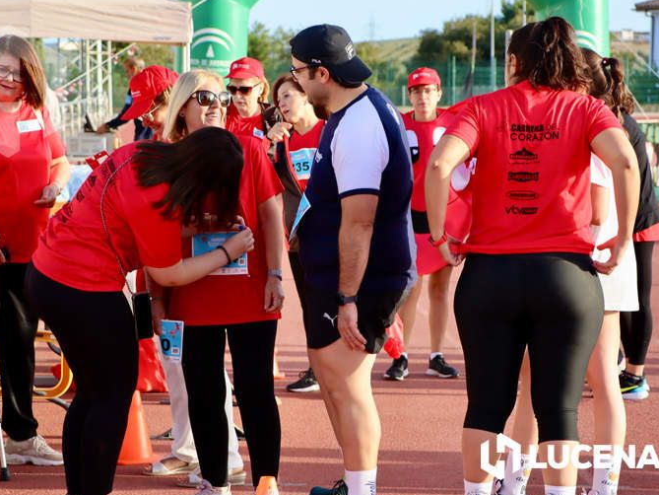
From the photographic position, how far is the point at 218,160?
13.8ft

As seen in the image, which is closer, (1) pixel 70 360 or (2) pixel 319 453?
(1) pixel 70 360

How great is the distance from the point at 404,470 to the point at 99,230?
2097 mm

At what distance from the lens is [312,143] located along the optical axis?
20.2ft

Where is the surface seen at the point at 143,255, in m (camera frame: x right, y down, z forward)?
(-0.70, 0.03, 4.23)

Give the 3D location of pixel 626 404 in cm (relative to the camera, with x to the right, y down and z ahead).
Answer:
(179, 95, 680)

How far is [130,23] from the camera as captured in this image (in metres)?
11.5

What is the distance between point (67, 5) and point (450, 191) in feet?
22.8

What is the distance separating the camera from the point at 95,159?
227 inches

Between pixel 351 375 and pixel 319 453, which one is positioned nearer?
pixel 351 375

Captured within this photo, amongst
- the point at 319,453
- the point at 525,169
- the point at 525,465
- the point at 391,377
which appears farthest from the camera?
the point at 391,377

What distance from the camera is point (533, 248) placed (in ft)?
13.0

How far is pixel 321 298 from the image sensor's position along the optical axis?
4.35m

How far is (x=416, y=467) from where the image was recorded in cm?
558

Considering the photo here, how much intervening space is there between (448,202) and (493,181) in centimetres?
82

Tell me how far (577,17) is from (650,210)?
9.75 metres

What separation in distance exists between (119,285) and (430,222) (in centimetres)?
122

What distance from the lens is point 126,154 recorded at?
4.32 metres

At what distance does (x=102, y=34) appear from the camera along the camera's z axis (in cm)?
1111

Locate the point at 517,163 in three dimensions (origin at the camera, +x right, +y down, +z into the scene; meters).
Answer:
(0.66, -0.30, 3.99)

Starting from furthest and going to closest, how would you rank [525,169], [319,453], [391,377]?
[391,377] → [319,453] → [525,169]

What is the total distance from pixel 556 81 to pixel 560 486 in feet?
4.81
